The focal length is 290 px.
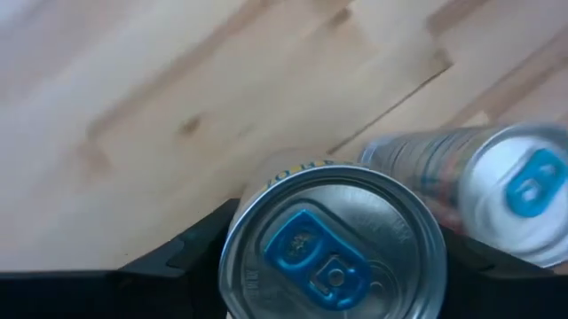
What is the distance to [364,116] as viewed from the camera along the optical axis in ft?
0.760

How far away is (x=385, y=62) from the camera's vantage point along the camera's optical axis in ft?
0.753

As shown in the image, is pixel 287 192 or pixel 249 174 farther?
pixel 249 174

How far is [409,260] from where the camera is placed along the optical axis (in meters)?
0.063

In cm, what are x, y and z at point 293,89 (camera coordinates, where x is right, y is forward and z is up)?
(0.5, 22.9, 5.8)

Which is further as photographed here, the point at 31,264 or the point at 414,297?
the point at 31,264

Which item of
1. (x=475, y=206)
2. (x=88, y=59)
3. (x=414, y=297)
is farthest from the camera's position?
(x=88, y=59)

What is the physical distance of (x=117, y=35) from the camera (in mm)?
224

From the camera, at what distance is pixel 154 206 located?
0.233 meters

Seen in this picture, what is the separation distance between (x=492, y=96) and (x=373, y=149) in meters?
0.121

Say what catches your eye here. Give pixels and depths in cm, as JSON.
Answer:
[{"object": "blue-tabbed can", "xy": [333, 252], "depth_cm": 6.4}]

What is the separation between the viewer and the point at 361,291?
65mm

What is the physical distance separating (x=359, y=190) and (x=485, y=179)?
63mm

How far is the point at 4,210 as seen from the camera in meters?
0.232

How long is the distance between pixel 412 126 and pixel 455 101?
42 millimetres

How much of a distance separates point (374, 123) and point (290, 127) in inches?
2.69

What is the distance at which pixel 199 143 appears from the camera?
23.0 cm

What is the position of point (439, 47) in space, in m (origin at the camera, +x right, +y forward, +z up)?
(0.124, 0.230, 0.093)
